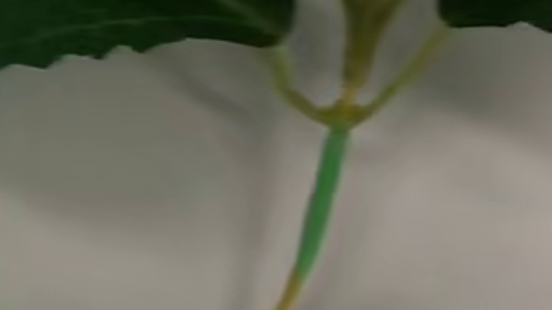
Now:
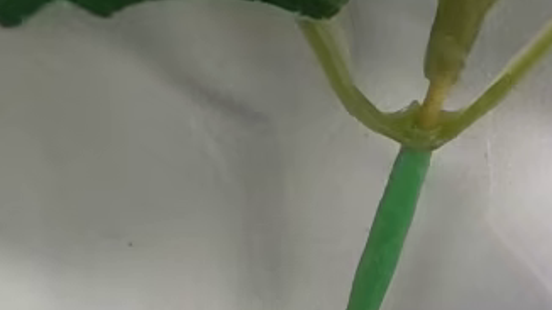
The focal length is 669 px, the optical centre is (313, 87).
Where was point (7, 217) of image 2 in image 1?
[63, 184]
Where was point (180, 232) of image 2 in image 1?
[186, 195]
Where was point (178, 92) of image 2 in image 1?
[185, 94]
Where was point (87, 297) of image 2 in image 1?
[119, 243]
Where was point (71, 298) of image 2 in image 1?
[108, 244]
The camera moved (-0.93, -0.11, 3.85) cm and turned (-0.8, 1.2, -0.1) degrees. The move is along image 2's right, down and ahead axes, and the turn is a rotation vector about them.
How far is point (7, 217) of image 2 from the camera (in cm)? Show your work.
Same point in image 1: (63, 184)
Lens distortion: small
With the camera's turn undone = (63, 184) rotated by (0.8, -1.2, 0.1) degrees = (47, 175)
Parallax in y = 175 - 217 = -42 px
Pixels from centre = 175 - 87 = 88 px
Depth = (focal length · move down - pixels from centre · move ahead) / parallax = (669 · (-0.11) - 88 · 3.85) / (-42) = (-73.59 - 338.8) / (-42) = -412.39 / (-42) = 9.8 cm
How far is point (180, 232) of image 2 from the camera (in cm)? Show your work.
Same point in image 1: (186, 195)
Lens distortion: small
With the camera's turn undone = (186, 195) rotated by (0.8, -1.2, 0.1) degrees = (172, 186)
Parallax in y = 186 - 232 = -46 px
Pixels from centre = 186 - 87 = 99 px
Depth = (focal length · move down - pixels from centre · move ahead) / parallax = (669 · (-0.11) - 99 · 3.85) / (-46) = (-73.59 - 381.15) / (-46) = -454.74 / (-46) = 9.9 cm
